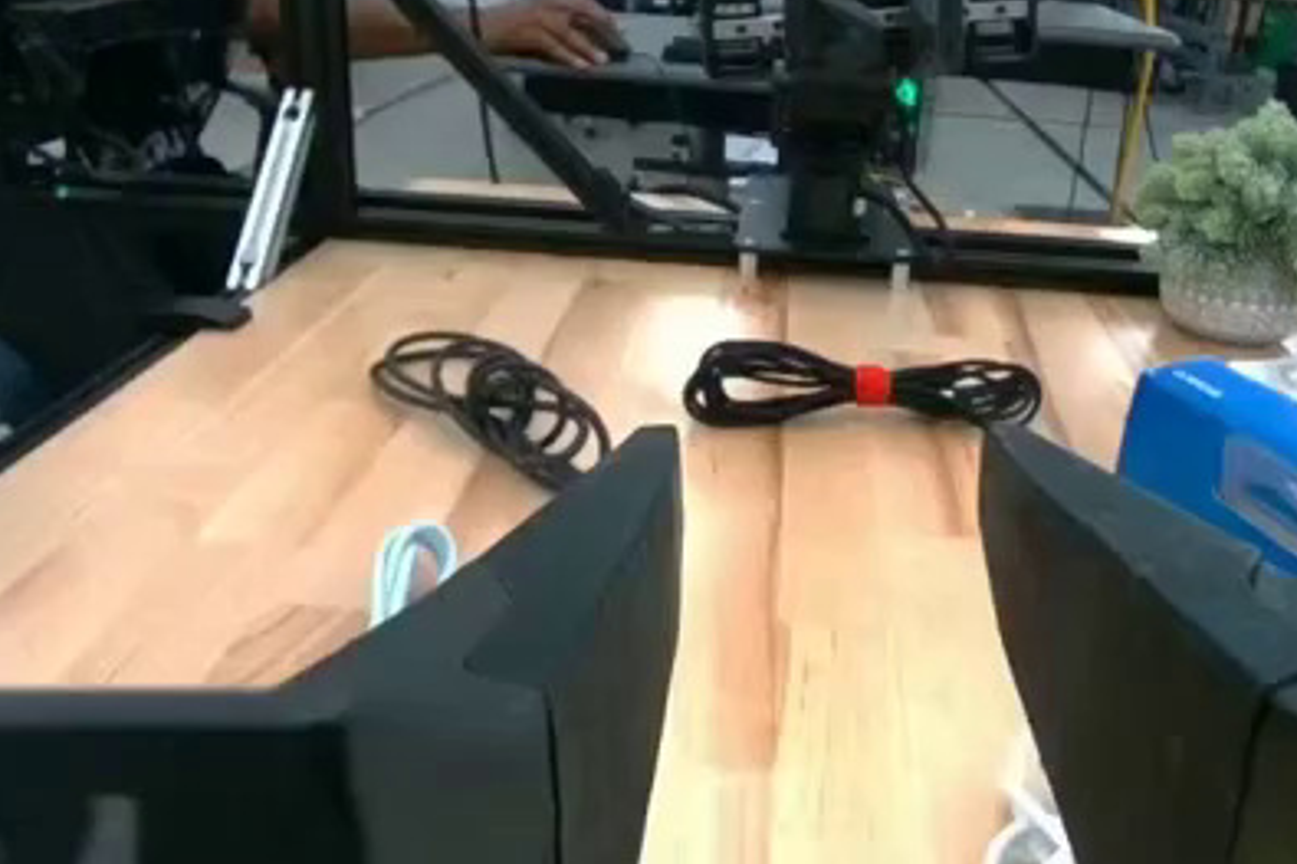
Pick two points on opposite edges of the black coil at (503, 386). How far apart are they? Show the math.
True size ≈ 4.8 cm
Opposite edges: (474, 439), (521, 356)
Size in pixels = √((521 - 474)² + (439 - 356)²) = 95 px
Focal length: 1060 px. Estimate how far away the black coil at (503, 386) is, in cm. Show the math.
Distance from the camera = focal length · true size / size in pixels = 1060 · 4.8 / 95 = 53.6 cm
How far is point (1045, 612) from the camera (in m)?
0.091
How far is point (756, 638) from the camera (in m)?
0.378
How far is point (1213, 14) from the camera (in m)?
5.207
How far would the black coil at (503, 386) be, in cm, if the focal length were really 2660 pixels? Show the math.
Distance from the camera = focal length · true size / size in pixels = 2660 · 4.8 / 95 = 134.4 cm
